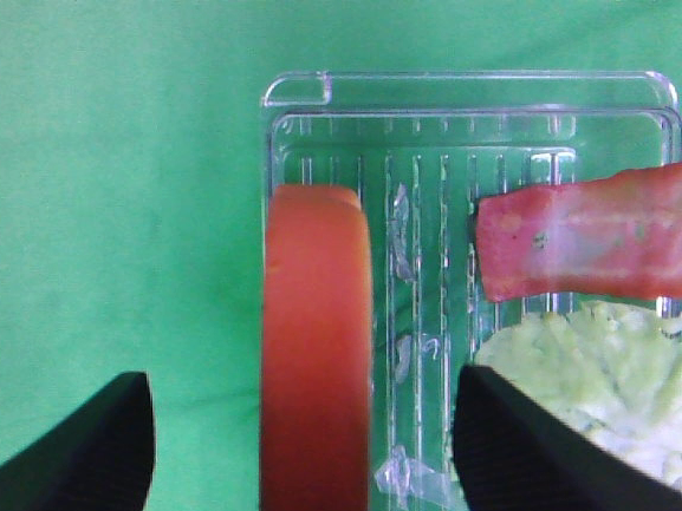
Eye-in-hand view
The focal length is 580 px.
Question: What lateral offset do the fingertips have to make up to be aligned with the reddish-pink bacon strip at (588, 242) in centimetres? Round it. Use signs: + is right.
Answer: 11

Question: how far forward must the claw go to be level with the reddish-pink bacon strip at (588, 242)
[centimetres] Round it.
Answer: 10

